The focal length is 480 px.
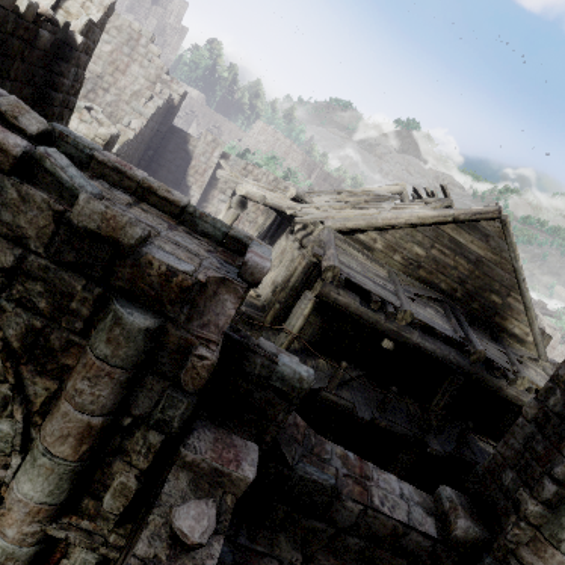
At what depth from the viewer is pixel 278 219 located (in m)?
21.6

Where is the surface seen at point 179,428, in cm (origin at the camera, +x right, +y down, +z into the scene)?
(-96, 138, 457)

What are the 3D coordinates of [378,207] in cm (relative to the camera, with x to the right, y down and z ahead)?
(309, -233, 1527)

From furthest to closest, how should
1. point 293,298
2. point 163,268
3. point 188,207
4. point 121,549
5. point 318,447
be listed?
point 293,298 → point 318,447 → point 188,207 → point 121,549 → point 163,268

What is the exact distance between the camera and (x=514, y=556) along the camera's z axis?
5.86m

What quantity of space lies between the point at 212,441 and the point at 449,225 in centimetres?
1096

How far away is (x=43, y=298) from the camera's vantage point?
4.33 metres

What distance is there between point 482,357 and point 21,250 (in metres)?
10.9

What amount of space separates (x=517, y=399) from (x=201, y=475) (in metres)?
10.8

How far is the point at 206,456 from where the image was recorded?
4.62 m

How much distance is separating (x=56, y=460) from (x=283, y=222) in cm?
1614

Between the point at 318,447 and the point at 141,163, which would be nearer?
the point at 318,447

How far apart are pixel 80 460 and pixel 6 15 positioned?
8.80m

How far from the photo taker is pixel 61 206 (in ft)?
13.6

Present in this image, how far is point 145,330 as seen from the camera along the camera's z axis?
165 inches

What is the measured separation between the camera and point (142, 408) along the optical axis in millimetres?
4565

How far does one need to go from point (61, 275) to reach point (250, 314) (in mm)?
9004

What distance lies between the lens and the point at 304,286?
524 inches

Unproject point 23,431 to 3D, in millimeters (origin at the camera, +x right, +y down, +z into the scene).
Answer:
(-2327, 1365, 4529)

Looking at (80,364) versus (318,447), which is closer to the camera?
(80,364)

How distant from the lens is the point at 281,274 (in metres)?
14.9

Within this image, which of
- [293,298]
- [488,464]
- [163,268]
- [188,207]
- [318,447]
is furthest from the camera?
[293,298]

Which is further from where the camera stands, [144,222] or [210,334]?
[144,222]
